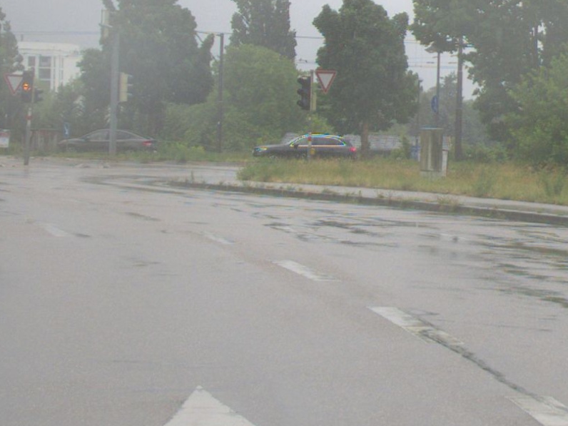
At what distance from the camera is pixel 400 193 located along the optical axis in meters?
54.7

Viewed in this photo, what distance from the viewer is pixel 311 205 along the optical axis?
5336 centimetres

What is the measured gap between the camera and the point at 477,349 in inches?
664

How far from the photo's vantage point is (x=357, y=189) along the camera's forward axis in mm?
57723

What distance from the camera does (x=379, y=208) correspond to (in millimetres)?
48548

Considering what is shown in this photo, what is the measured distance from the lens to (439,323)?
19.1 metres

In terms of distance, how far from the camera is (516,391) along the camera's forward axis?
1432 centimetres

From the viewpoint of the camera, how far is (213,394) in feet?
46.1

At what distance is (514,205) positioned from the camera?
47339 mm
